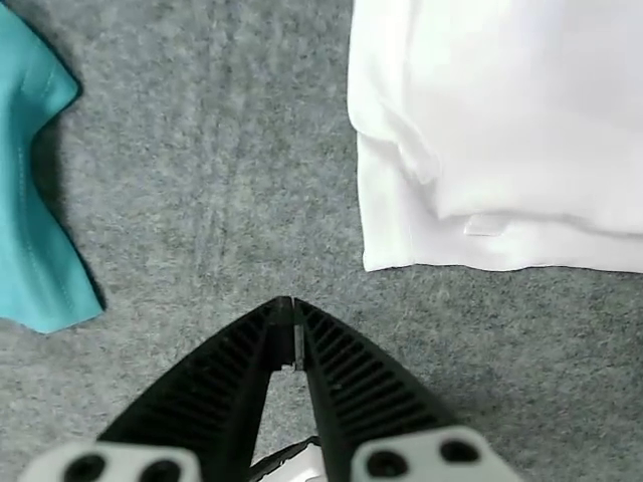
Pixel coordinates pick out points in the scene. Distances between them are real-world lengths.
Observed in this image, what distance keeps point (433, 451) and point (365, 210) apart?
0.374 ft

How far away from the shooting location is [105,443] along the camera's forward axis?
0.08 metres

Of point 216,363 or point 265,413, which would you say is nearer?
point 216,363

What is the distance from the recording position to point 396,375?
97 millimetres

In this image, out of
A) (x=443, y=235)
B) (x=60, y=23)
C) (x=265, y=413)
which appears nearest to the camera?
(x=60, y=23)

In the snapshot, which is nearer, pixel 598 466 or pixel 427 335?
pixel 427 335

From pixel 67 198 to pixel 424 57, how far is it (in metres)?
0.14

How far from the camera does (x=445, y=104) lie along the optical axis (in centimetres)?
16.3

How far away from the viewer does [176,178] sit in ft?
0.57

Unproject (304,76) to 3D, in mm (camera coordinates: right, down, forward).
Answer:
(-1, -55, 159)

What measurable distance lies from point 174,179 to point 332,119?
0.06m

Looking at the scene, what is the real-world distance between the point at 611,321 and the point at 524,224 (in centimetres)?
6.7

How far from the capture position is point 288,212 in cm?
17.9

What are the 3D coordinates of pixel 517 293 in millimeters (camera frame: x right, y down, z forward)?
(89, 25, 195)

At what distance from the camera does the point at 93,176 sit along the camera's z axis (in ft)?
0.57

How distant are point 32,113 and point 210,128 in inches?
2.36

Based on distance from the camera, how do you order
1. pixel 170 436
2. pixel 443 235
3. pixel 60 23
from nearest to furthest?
pixel 170 436 < pixel 60 23 < pixel 443 235

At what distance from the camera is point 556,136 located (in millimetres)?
164

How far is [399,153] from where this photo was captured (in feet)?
0.56

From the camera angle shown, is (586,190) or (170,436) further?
(586,190)

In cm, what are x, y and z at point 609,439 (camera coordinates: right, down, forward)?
(15.1, 10.2, 22.8)

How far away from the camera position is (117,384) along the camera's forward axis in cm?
21.4

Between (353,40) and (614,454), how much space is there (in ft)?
0.79
